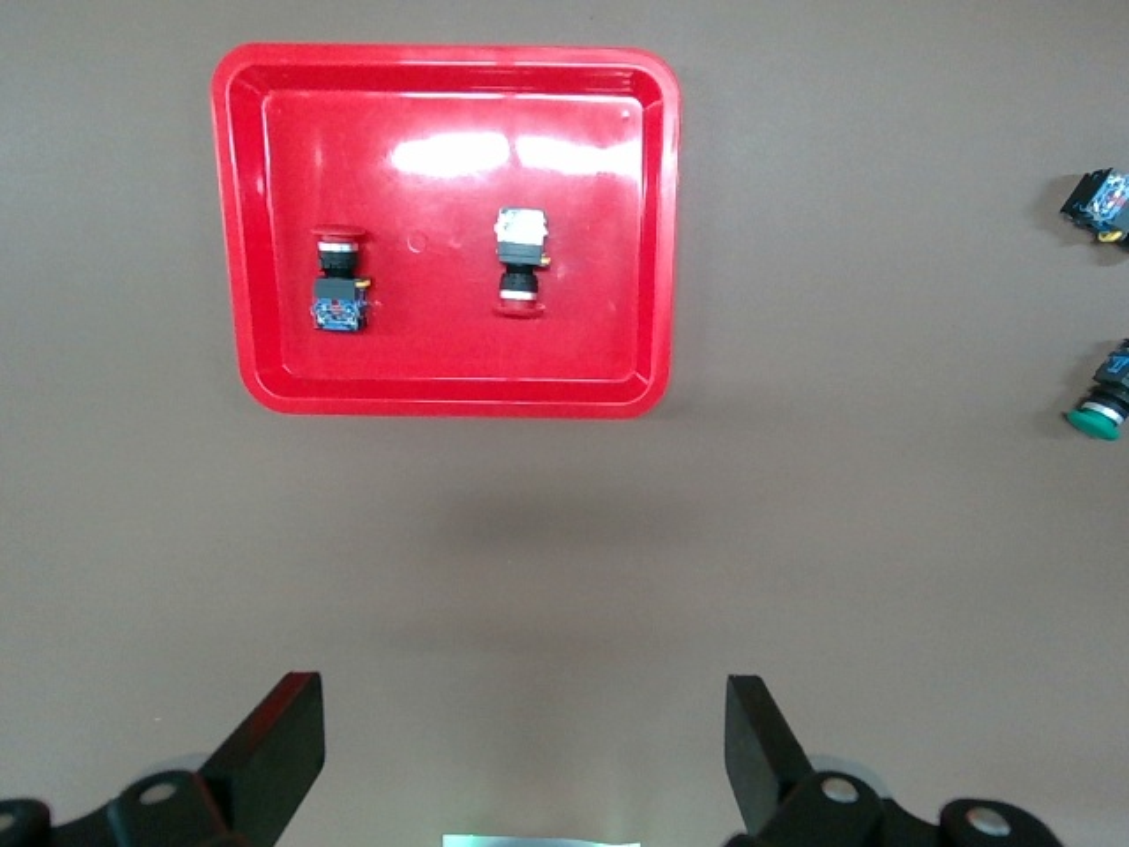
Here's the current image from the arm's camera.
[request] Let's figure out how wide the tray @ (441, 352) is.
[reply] Something like 33.1 centimetres.
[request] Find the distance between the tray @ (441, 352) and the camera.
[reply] Somewhere near 55.0 centimetres.
